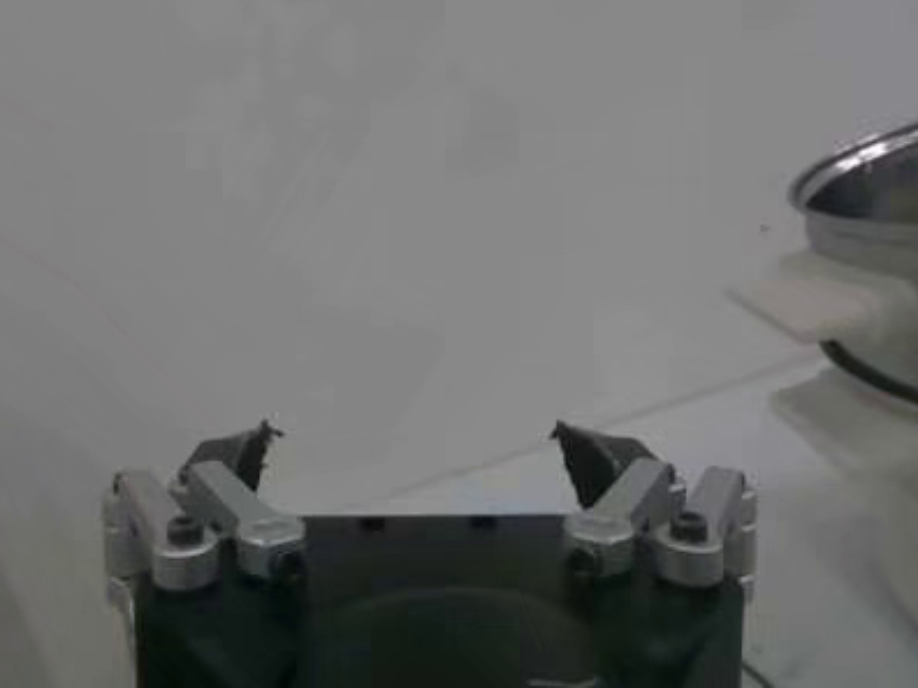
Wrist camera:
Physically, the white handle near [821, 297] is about 6.0 cm in length.
